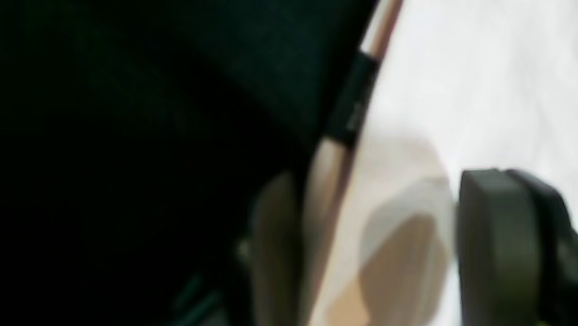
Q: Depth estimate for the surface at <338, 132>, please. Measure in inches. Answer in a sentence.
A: Looking through the camera, the surface at <338, 132> is about 4.5 in away.
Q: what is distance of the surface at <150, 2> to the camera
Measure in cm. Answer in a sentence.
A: In this image, the depth of the surface at <150, 2> is roughly 11.9 cm.
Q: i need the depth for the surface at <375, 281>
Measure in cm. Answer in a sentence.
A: The surface at <375, 281> sits 11.0 cm from the camera.
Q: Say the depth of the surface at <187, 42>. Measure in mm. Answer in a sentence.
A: Measured from the camera, the surface at <187, 42> is 118 mm away.
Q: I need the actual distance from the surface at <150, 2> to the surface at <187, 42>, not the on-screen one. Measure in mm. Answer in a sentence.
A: Measured point to point, the surface at <150, 2> and the surface at <187, 42> are 10 mm apart.
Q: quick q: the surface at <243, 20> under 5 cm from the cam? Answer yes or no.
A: no
